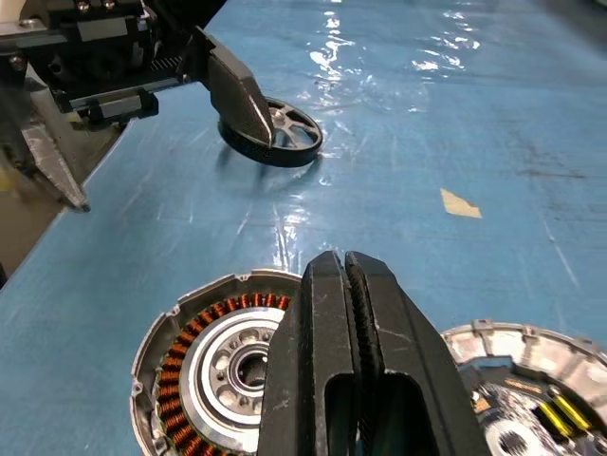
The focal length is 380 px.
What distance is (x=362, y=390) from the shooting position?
0.210ft

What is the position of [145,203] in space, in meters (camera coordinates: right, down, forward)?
(-0.108, -0.018, 0.266)

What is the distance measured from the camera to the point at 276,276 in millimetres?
180

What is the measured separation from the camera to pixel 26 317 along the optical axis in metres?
0.199

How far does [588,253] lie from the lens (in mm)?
254

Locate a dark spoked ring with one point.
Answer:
[292, 157]

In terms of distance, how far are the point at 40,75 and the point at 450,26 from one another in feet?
2.011

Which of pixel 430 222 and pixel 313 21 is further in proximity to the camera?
pixel 313 21

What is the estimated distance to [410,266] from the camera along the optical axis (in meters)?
0.236

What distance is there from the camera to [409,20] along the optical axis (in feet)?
1.967

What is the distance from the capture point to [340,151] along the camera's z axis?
323 millimetres

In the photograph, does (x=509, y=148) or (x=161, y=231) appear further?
(x=509, y=148)

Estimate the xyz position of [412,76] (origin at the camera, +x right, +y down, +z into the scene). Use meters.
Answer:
(0.137, -0.182, 0.448)

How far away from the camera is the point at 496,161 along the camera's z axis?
0.327 metres

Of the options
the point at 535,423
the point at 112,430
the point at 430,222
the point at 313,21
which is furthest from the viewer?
the point at 313,21

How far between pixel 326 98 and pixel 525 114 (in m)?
0.213

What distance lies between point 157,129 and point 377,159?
0.644ft

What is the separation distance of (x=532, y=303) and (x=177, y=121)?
316 millimetres
